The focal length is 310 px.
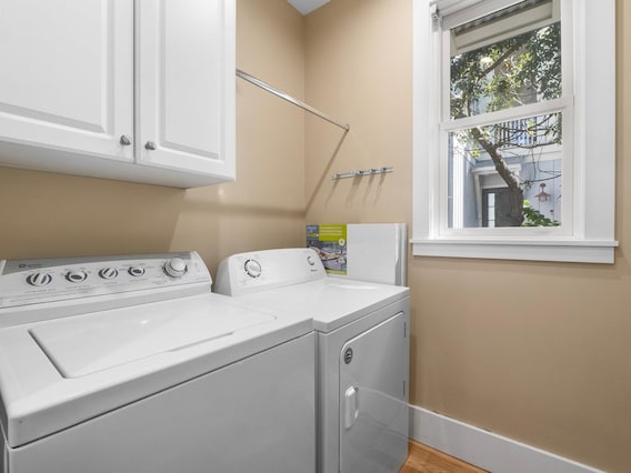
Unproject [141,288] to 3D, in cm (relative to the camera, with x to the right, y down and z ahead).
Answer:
(-65, 19, 113)

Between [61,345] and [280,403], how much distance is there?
1.85 feet

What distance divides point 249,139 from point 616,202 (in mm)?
1756

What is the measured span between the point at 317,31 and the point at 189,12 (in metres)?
1.34

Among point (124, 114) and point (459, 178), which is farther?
point (459, 178)

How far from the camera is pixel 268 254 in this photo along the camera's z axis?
1.63 m

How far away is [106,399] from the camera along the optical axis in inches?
21.1

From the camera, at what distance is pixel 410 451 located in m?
1.67

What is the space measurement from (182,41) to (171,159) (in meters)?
0.43

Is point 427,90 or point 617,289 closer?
point 617,289

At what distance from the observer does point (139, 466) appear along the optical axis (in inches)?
22.5

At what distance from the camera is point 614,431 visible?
1.31 m

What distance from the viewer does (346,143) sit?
2031 millimetres

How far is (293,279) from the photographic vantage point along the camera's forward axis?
168cm

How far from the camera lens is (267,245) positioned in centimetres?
195

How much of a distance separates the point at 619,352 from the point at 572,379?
8.2 inches

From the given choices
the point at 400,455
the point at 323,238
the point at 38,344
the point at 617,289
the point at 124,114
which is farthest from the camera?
the point at 323,238

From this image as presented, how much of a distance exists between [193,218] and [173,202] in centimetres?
13

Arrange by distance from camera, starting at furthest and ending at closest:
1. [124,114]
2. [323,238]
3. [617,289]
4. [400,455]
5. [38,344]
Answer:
[323,238] > [400,455] > [617,289] > [124,114] > [38,344]

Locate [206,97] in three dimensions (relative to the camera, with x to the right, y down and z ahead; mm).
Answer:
(-424, -538, 1176)

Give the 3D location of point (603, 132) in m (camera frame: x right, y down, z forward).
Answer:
(1.18, -0.42, 1.30)

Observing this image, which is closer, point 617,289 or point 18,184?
point 18,184

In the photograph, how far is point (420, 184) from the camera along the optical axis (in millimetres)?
1735
